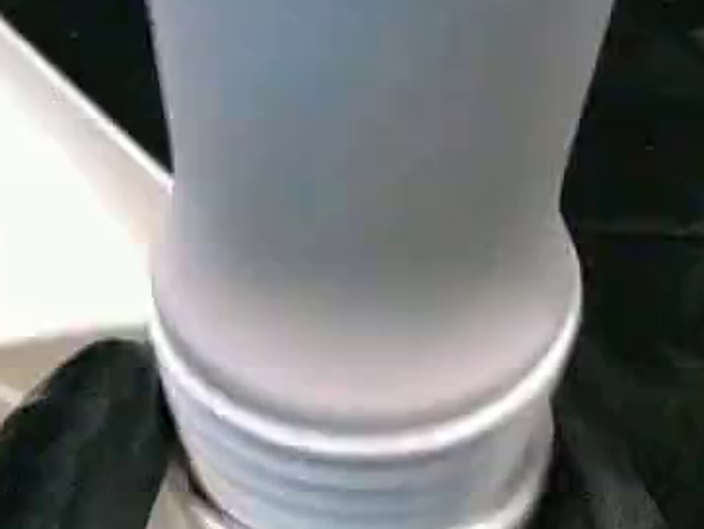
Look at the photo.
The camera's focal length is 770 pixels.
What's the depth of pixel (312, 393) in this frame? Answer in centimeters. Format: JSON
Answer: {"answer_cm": 6.7}
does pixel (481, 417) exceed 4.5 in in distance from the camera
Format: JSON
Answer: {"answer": false}
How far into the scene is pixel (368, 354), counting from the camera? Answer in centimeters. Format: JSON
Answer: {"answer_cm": 6.5}
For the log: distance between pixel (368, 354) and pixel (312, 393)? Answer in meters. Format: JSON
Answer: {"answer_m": 0.007}
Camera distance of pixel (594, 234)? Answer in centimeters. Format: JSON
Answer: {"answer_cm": 21.0}
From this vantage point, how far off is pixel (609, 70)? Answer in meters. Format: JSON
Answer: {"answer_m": 0.296}
